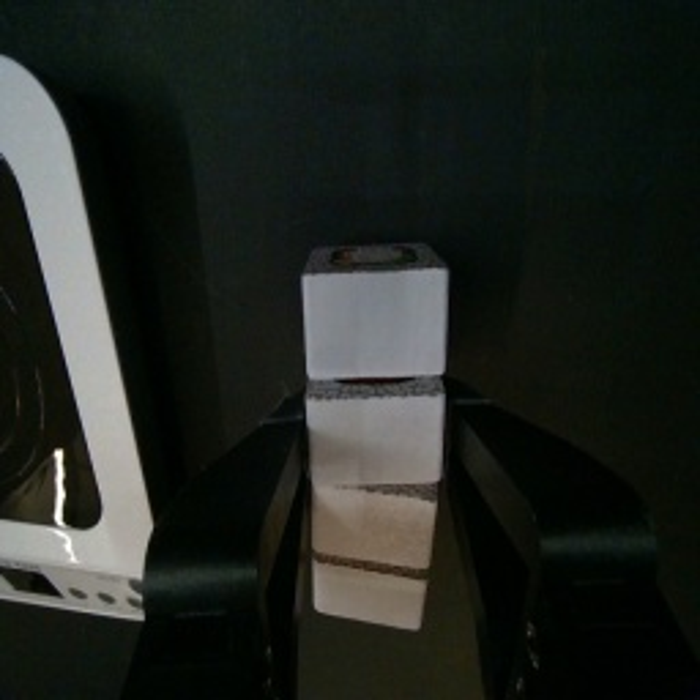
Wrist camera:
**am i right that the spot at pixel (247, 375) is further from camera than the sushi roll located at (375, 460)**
Yep

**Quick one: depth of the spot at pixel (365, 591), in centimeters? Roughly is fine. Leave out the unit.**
12

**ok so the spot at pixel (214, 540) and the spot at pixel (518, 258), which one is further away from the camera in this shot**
spot at pixel (518, 258)

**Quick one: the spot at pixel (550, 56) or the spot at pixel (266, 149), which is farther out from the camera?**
spot at pixel (266, 149)

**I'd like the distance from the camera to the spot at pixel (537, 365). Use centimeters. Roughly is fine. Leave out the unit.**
15

